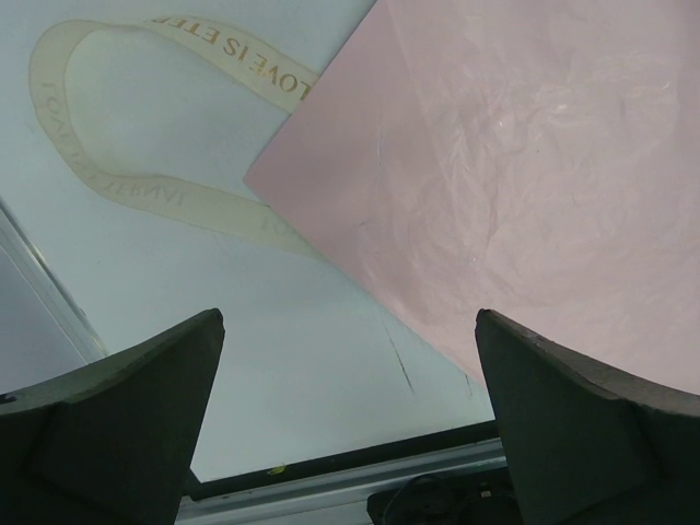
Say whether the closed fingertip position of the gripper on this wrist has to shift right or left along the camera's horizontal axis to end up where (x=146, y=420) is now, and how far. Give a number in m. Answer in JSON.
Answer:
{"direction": "left", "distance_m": 0.044}

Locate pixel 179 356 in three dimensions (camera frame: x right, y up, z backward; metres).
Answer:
(-0.046, -0.023, -0.113)

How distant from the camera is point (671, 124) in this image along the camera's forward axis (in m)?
0.223

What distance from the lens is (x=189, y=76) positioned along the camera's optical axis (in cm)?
22.9

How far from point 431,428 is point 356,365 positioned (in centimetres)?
7.9

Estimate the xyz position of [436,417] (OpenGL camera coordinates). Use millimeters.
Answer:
(62, -109, -315)

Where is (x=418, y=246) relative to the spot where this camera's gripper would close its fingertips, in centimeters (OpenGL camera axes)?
(4.1, 3.1, -10.9)

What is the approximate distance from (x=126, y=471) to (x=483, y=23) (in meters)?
0.233

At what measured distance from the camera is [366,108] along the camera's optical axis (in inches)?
9.01

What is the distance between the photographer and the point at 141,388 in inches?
3.65

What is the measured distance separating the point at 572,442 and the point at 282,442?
0.949 ft

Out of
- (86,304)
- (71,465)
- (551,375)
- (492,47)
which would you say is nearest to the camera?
(71,465)

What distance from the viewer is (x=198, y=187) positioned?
254 mm

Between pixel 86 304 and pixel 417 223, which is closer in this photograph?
pixel 417 223

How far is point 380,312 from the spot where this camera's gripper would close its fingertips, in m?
0.133

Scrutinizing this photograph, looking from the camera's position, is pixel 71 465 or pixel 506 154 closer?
pixel 71 465

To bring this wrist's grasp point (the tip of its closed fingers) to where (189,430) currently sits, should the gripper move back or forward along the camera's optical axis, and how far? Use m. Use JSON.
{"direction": "back", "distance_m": 0.030}

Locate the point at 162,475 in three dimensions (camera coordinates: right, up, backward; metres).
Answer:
(-0.046, -0.050, -0.102)

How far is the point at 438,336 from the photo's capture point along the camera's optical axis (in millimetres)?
284

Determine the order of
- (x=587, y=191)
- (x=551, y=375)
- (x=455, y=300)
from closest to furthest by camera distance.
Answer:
(x=551, y=375) → (x=587, y=191) → (x=455, y=300)

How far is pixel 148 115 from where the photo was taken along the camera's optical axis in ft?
0.785

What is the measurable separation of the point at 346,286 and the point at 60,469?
0.212m

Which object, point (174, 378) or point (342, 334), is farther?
point (342, 334)

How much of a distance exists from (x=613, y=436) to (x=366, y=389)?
0.247 m

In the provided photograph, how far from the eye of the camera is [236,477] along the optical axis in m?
0.362

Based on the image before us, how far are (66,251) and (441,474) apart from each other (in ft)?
1.037

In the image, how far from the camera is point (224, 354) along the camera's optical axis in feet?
0.997
